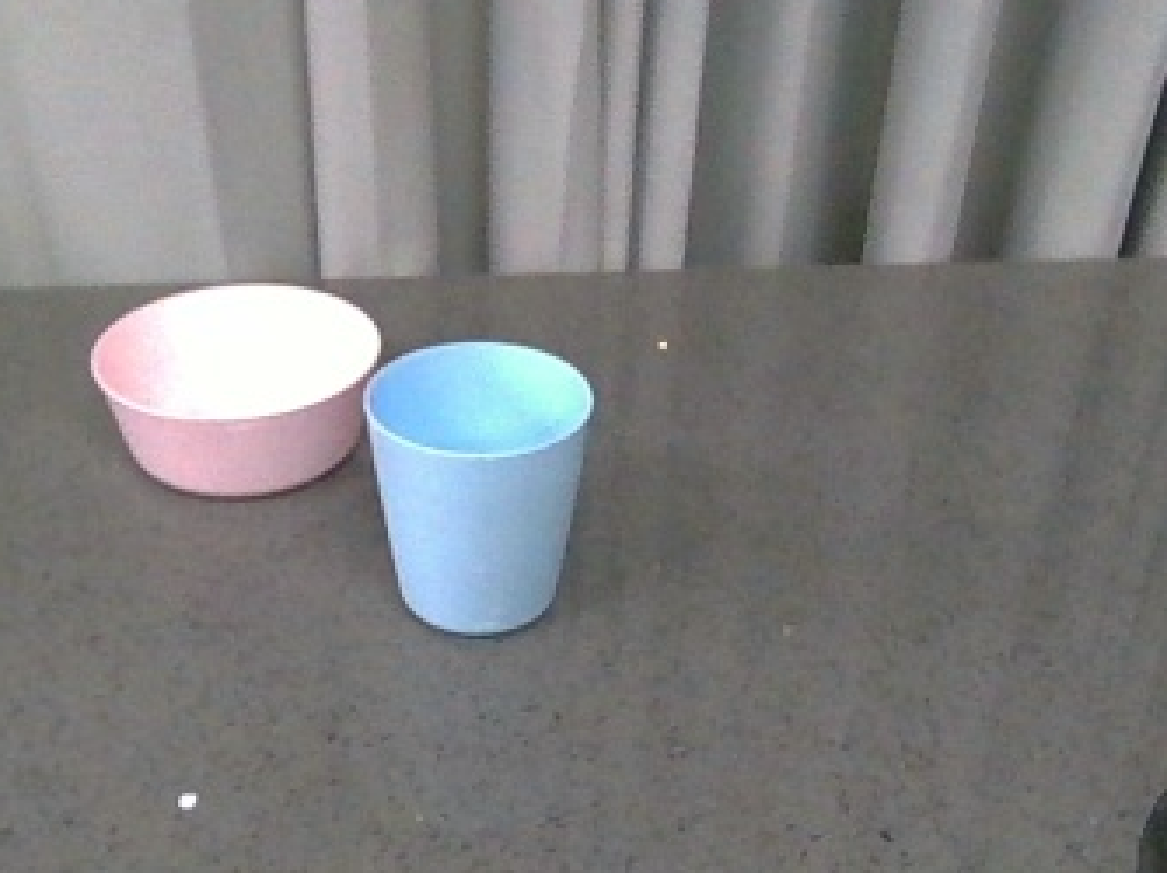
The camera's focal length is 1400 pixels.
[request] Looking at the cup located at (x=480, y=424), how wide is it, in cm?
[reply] 6.4 cm
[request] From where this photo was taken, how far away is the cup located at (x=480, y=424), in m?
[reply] 0.505 m
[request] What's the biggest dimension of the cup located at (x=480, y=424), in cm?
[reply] 10.4 cm
